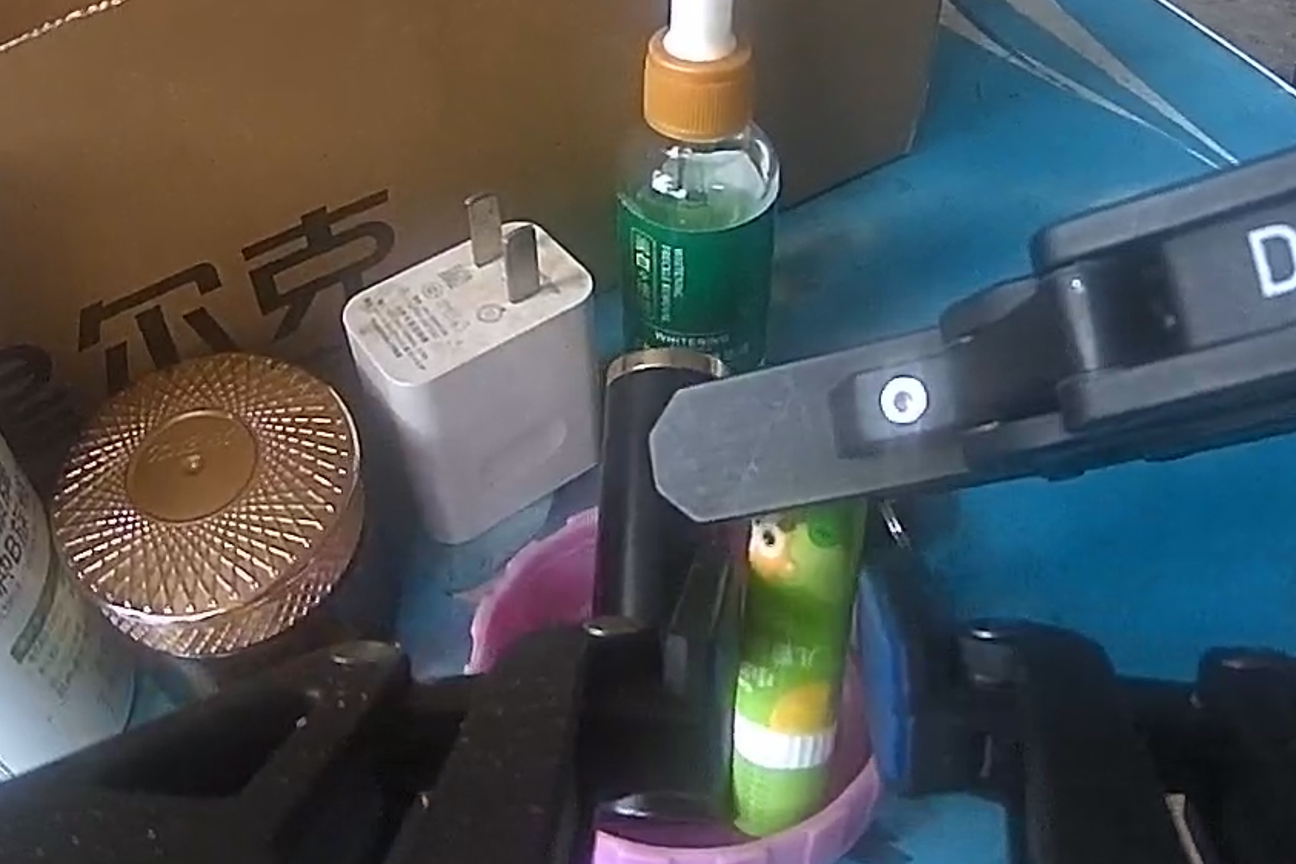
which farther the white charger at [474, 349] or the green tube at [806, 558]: the white charger
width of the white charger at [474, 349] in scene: 4.2 cm
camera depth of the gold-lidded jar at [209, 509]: 16.6 cm
